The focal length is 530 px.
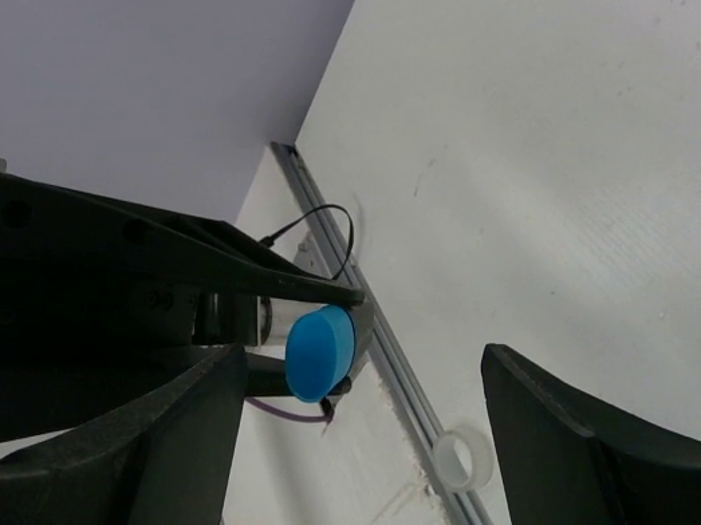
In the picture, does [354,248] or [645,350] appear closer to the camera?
[645,350]

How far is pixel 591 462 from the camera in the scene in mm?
75

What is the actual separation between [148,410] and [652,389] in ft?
1.001

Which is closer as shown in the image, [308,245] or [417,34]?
[417,34]

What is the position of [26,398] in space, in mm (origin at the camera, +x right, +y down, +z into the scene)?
(-94, 39, 154)

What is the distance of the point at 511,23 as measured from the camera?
1.373 ft

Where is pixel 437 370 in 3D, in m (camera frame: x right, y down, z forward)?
(0.077, 0.096, 0.464)

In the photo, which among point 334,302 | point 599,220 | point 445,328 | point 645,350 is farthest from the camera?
point 445,328

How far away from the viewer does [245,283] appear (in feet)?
0.587

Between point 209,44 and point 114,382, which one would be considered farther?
point 209,44

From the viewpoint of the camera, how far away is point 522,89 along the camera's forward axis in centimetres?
40.4

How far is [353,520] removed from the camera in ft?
1.798

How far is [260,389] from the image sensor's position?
18.2 centimetres

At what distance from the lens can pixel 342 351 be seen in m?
0.170

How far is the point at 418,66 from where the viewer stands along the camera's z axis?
0.515 meters

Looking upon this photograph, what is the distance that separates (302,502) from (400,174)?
0.417 m

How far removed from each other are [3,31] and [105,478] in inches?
25.88

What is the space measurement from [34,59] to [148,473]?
0.656 meters

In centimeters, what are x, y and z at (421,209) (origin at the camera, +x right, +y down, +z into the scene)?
(6.7, -5.0, 49.8)

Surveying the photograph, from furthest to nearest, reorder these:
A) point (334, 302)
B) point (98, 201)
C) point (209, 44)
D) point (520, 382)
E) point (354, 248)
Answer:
point (209, 44) > point (354, 248) > point (334, 302) > point (98, 201) > point (520, 382)

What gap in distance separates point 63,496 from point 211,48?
0.672m

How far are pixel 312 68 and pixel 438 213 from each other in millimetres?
347

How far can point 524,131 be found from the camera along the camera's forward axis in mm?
400
